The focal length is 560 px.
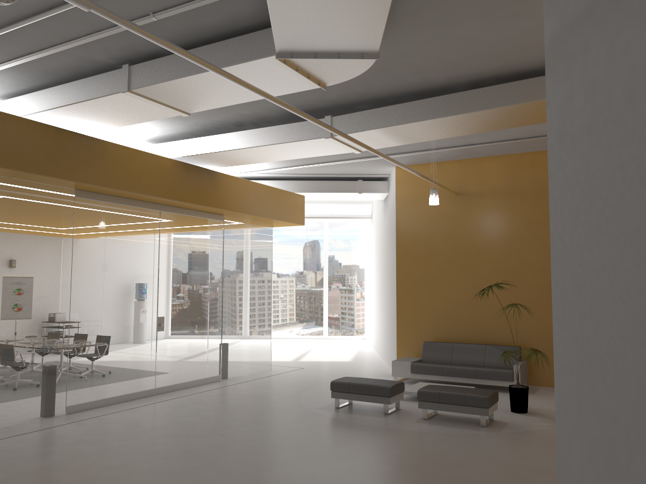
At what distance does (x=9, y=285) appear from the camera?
24.3 ft

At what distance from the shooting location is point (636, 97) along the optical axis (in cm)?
297

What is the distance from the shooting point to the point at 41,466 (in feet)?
18.8

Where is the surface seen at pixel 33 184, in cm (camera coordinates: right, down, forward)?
(-401, -79, 774)

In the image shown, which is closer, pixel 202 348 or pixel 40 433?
pixel 40 433

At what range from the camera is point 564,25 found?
12.6 ft

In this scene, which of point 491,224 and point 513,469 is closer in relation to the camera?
point 513,469

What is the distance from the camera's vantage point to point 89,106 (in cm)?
707

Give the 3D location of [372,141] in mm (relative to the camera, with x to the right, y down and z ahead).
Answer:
(740, -1504, 8365)

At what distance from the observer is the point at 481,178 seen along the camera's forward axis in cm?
1136

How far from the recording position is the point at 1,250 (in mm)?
7322

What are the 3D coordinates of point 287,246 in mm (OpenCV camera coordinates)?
(-1267, 148, 20241)

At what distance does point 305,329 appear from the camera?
2000cm

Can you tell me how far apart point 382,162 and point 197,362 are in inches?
218

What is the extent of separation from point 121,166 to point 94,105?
5.11ft

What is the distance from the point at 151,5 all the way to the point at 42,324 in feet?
15.7

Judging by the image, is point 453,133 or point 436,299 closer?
point 453,133

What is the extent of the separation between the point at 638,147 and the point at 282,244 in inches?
692

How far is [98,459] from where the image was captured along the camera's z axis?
598 centimetres

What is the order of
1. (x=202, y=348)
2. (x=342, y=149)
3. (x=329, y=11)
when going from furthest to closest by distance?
1. (x=202, y=348)
2. (x=342, y=149)
3. (x=329, y=11)

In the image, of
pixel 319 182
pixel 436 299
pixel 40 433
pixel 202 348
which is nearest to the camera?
pixel 40 433

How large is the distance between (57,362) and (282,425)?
11.0 ft

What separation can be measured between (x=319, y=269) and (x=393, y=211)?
26.0ft
